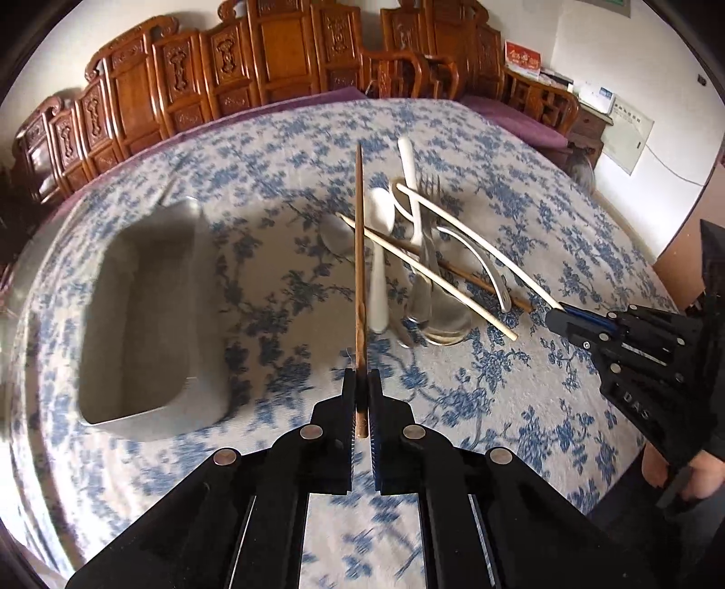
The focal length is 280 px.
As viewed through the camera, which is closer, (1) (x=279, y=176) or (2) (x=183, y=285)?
(2) (x=183, y=285)

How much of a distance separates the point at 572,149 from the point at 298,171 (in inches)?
50.83

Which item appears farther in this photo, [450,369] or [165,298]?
[165,298]

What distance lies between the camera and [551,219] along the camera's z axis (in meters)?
0.294

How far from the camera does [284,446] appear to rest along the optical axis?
0.075 metres

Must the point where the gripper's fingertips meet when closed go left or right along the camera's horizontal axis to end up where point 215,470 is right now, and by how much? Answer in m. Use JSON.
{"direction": "left", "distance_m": 0.041}

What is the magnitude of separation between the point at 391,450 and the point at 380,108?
65.1 centimetres

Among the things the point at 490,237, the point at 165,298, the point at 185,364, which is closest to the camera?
the point at 185,364

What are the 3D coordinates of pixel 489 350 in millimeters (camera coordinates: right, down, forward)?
(98, 32, 197)

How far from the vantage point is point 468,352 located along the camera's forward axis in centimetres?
19.7

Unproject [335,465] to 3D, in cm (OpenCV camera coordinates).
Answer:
(-0.8, 4.6, 7.2)

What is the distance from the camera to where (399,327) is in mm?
208

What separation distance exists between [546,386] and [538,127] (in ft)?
3.930

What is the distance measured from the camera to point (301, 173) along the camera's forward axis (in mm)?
332

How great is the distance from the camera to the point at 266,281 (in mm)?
233

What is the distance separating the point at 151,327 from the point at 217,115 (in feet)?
3.844

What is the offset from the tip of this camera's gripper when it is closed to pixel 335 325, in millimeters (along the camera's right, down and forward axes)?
(-20, -21, 79)

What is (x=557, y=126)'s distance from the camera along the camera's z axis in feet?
2.800

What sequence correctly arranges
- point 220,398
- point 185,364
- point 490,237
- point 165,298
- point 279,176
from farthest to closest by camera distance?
point 279,176, point 490,237, point 165,298, point 185,364, point 220,398

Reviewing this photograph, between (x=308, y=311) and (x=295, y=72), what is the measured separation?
4.009 ft

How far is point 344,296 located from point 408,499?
0.158 metres

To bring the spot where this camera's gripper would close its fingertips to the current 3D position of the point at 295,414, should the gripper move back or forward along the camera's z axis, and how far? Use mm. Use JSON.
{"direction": "forward", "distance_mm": 42}

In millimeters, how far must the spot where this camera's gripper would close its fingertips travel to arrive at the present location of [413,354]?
75

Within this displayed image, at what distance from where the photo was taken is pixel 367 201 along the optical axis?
0.293 metres

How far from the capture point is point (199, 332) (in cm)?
15.1

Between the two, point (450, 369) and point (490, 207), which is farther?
point (490, 207)

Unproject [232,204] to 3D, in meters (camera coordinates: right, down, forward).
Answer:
(-0.160, -0.128, 0.301)
